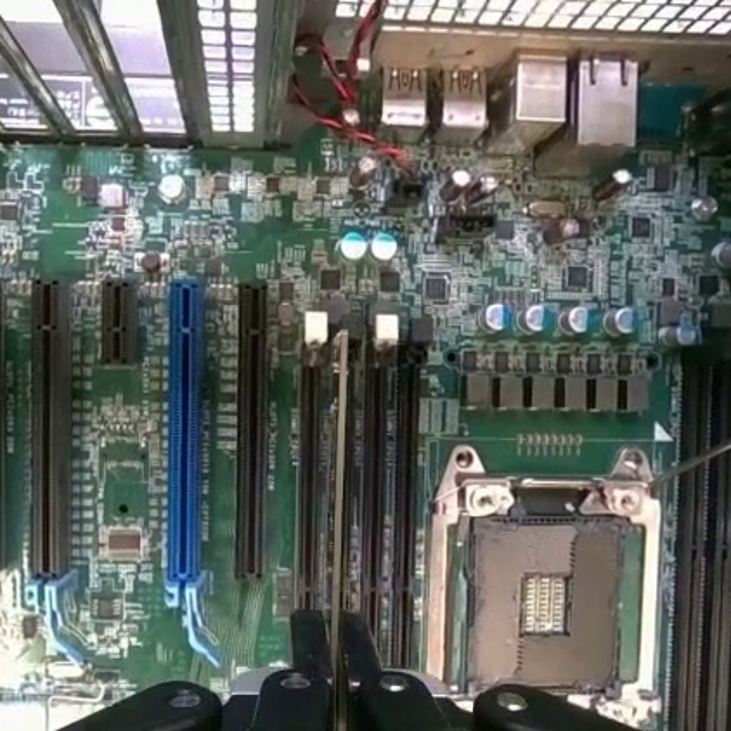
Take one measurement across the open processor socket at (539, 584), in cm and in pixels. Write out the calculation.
Physical size ≈ 7.8 cm
Edges: (427, 584), (659, 586)
Size in pixels = sqrt((659 - 427)^2 + (586 - 584)^2) = 232 px
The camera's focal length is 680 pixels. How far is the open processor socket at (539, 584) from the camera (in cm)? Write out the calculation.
Depth = focal length * physical size / size in pixels = 680 * 7.8 / 232 = 22.9 cm
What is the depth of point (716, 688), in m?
0.224
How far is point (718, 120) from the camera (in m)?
0.211
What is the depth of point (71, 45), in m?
0.153
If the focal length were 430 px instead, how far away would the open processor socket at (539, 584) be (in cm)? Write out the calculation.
Depth = focal length * physical size / size in pixels = 430 * 7.8 / 232 = 14.5 cm
